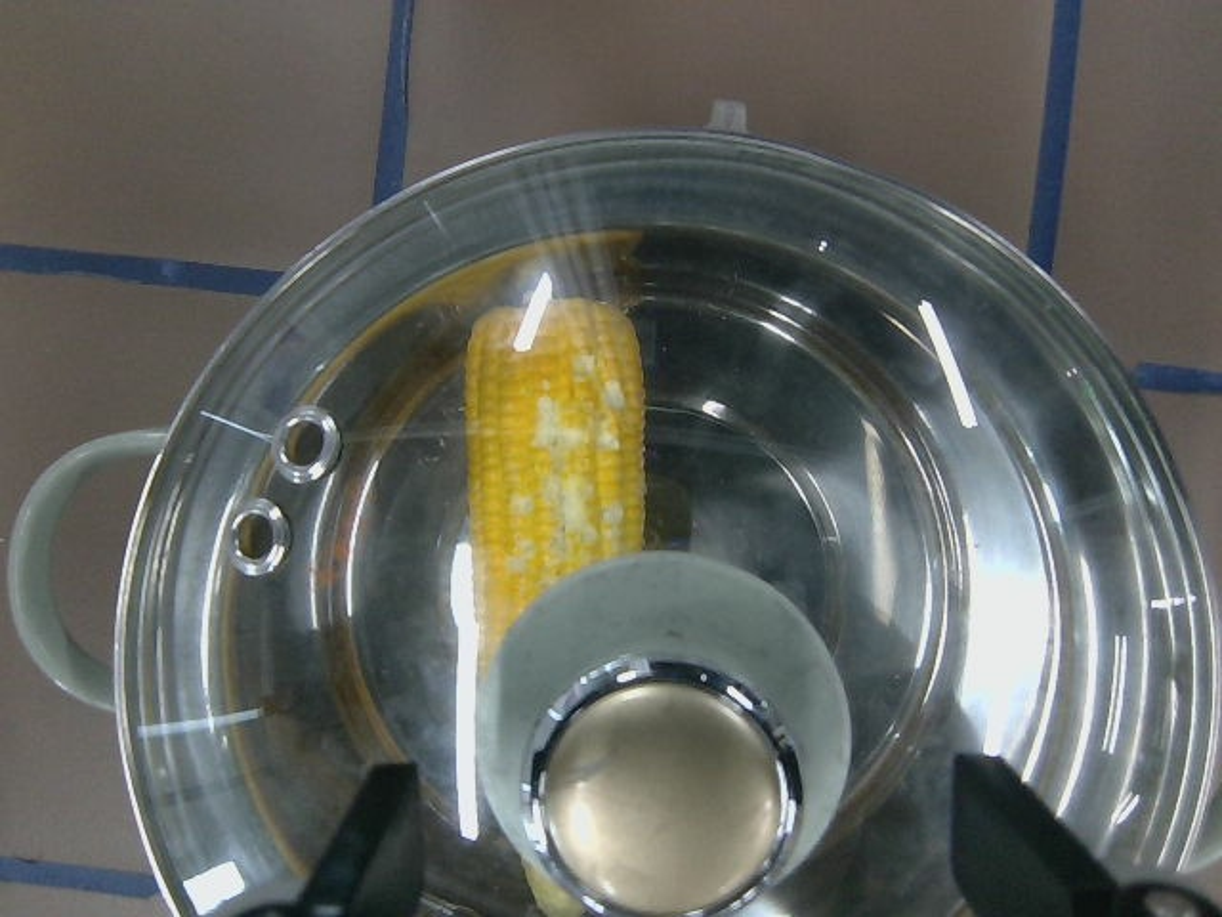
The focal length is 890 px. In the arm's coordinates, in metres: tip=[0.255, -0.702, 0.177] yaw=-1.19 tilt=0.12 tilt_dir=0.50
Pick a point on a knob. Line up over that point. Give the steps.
Knob: at (665, 763)
Going straight down, the gripper lands at: (680, 778)
Gap right in the picture ≈ -0.003 m
Gap up in the picture ≈ 0.008 m
Picture right, in the arm's axes = (cos(yaw), sin(yaw)) = (cos(-1.19), sin(-1.19)) = (0.372, -0.928)
Picture up, in the arm's axes = (-sin(yaw), cos(yaw)) = (0.928, 0.372)
Move = gap right · picture right + gap up · picture up = -0.003 · (0.372, -0.928) + 0.008 · (0.928, 0.372) = (0.006, 0.006) m
New position = tip + move = (0.255, -0.702) + (0.006, 0.006) = (0.261, -0.696) m
Length of the move = √(0.006² + 0.006²) = 0.008 m
Lined up to begin with (within 0.02 m)? 0.008 < 0.02, so yes
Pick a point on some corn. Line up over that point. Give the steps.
Corn: at (552, 461)
Going straight down, the gripper lands at: (680, 778)
Gap right in the picture ≈ -0.029 m
Gap up in the picture ≈ 0.058 m
Picture right, in the arm's axes = (cos(yaw), sin(yaw)) = (cos(-1.19), sin(-1.19)) = (0.372, -0.928)
Picture up, in the arm's axes = (-sin(yaw), cos(yaw)) = (0.928, 0.372)
Move = gap right · picture right + gap up · picture up = -0.029 · (0.372, -0.928) + 0.058 · (0.928, 0.372) = (0.043, 0.048) m
New position = tip + move = (0.255, -0.702) + (0.043, 0.048) = (0.298, -0.654) m
Length of the move = √(0.043² + 0.048²) = 0.064 m
Lined up to begin with (within 0.02 m)? 0.064 ≥ 0.02, so no
